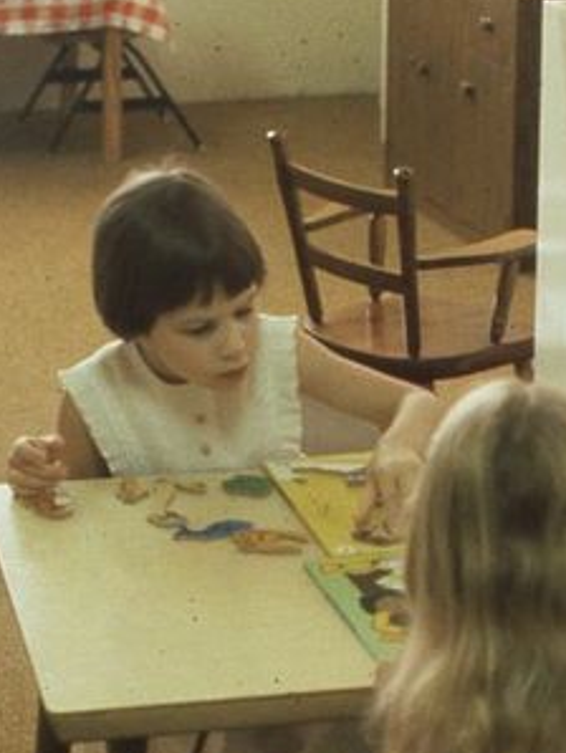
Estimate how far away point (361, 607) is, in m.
2.326
